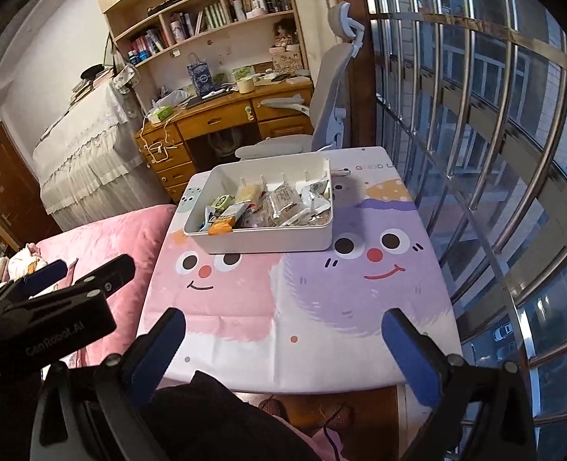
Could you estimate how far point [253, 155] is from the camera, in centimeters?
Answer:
Roughly 74.7 centimeters.
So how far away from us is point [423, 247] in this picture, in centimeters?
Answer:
Looks like 42.2 centimeters.
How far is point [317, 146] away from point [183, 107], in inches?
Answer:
I get 41.5 inches.
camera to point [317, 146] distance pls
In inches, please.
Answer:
Maybe 32.0 inches.
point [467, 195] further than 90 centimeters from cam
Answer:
No.
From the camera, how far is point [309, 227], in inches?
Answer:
15.9 inches or so.
